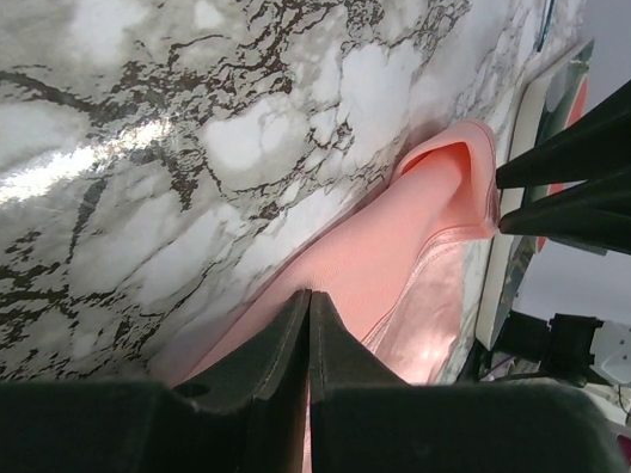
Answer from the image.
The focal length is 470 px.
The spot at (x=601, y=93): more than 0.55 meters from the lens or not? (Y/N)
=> Y
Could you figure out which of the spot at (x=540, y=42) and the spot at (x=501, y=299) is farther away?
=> the spot at (x=501, y=299)
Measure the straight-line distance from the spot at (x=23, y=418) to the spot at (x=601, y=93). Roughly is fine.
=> 0.87 meters
